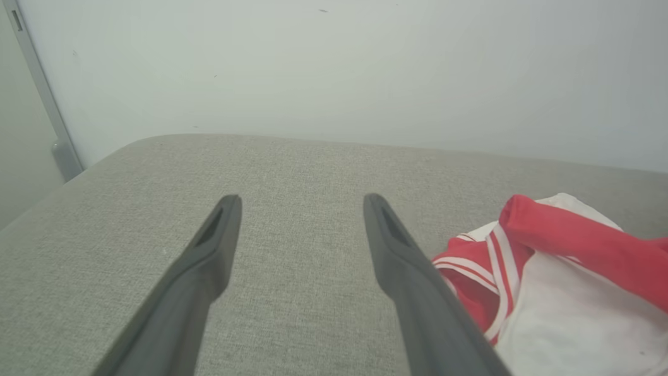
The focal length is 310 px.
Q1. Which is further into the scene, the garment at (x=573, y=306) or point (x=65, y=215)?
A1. Point (x=65, y=215).

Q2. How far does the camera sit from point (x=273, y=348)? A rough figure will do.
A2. About 19 cm.

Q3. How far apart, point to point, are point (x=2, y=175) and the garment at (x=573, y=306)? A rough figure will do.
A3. About 88 cm.

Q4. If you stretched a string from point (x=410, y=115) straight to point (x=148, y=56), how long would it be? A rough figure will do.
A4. About 51 cm.

